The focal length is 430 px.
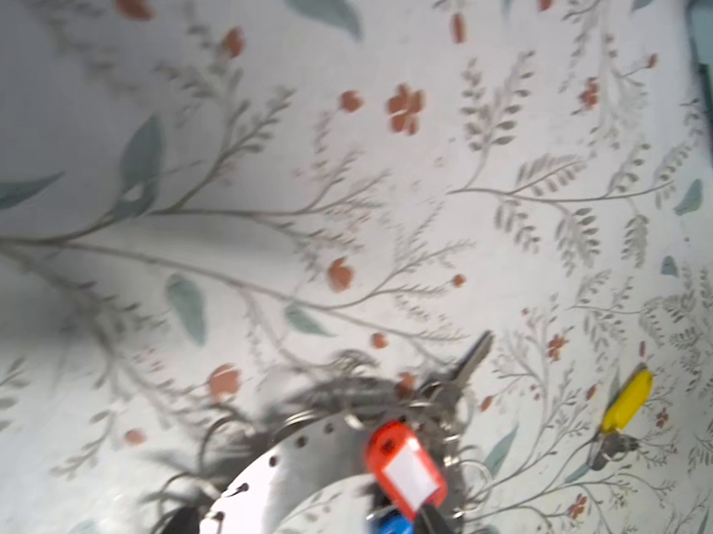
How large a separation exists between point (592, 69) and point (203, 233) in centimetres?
19.3

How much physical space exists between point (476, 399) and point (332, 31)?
15.7cm

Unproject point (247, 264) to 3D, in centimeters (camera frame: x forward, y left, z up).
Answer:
(13.6, 3.6, 0.1)

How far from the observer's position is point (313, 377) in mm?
155

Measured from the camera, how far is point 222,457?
139 millimetres

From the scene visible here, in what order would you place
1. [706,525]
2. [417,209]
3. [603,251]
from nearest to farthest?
[417,209], [603,251], [706,525]

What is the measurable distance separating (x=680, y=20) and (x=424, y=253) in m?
0.192

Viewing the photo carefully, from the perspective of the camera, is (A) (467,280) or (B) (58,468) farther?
(A) (467,280)

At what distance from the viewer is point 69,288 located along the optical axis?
108 millimetres

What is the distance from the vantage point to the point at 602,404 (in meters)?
0.267

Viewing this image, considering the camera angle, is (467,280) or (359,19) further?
(467,280)

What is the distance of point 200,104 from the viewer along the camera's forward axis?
4.78 inches

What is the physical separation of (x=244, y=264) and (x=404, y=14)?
99 millimetres

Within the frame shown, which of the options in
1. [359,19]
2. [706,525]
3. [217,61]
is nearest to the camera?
[217,61]

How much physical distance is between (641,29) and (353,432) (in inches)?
8.88

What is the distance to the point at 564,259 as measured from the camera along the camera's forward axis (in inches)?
8.92

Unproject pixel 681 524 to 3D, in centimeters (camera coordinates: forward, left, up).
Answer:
(35.8, -24.7, -18.7)

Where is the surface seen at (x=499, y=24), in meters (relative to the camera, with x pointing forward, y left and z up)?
(0.181, -0.054, 0.089)

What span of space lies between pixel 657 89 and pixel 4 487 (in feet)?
1.051

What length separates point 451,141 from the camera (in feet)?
0.577

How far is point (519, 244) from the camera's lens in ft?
0.678

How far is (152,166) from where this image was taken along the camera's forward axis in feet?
0.381
